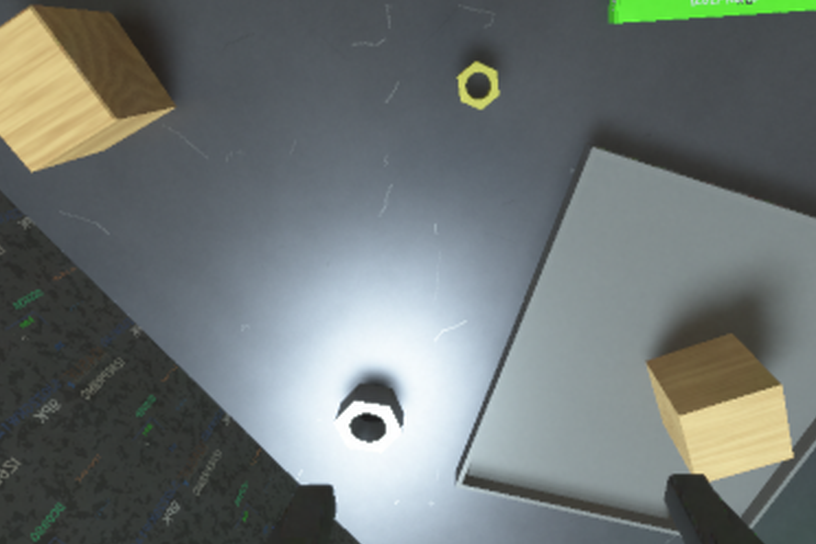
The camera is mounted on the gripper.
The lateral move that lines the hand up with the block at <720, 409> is 11.1 cm right.
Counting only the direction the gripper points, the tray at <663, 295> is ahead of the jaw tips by 13.7 cm.
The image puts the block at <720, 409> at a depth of 23.7 cm.
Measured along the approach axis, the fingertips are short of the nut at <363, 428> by 13.5 cm.
